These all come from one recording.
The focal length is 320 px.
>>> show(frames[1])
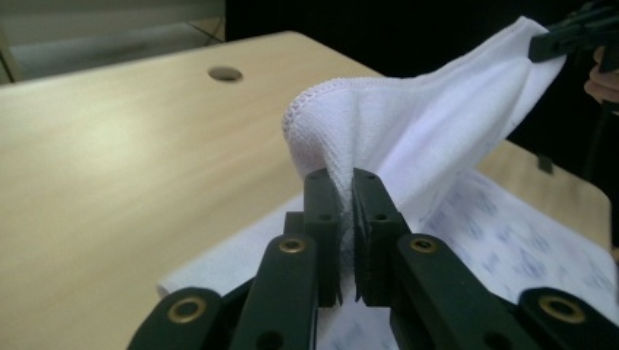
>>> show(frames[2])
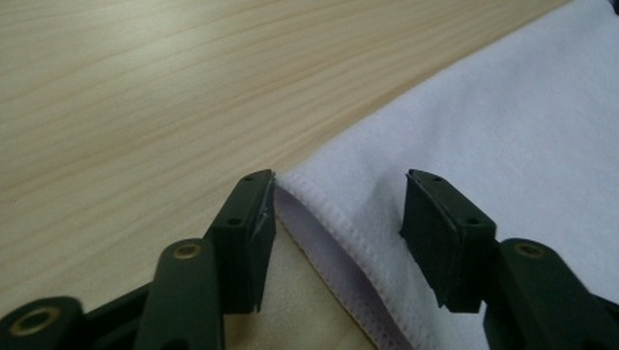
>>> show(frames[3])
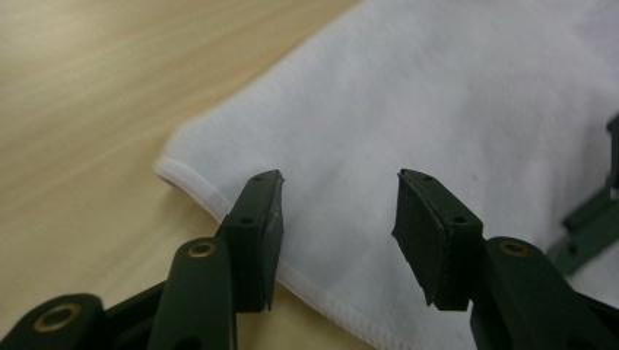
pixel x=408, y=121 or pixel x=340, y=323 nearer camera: pixel x=340, y=323
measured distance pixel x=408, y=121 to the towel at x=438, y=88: 0.040 meters
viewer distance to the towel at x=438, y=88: 0.197 meters
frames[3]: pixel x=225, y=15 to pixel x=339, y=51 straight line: 0.071 meters
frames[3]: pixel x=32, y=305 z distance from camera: 0.096 meters
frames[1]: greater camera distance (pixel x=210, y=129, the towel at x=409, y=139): pixel x=210, y=129
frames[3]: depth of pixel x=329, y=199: 0.132 meters
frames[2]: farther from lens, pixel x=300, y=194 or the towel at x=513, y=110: the towel at x=513, y=110
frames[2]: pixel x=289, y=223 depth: 0.094 meters
